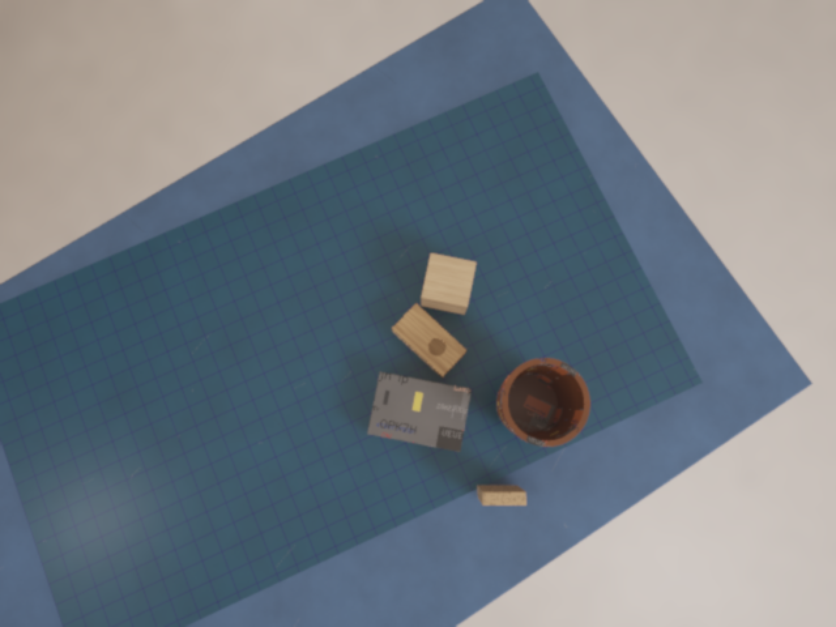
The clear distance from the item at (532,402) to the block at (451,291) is 2.8 inches.
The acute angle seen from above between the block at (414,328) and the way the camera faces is 43 deg.
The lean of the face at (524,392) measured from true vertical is 90 deg.
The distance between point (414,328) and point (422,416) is 3.2 inches.
